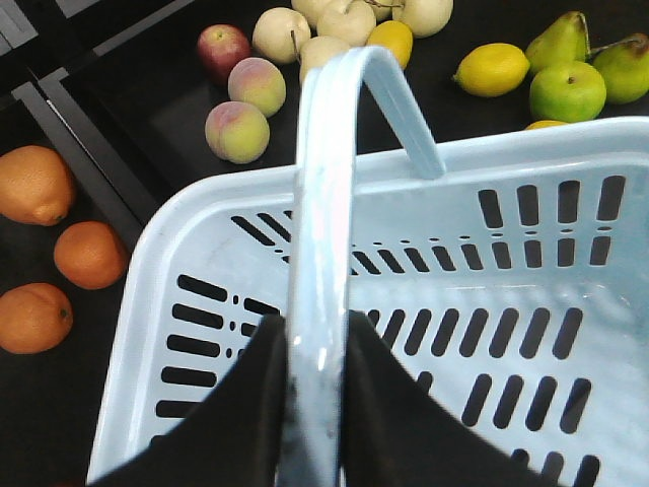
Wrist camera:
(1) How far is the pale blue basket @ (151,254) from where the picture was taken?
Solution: 10.3 inches
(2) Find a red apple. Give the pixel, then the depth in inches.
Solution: (223,48), 26.5 inches
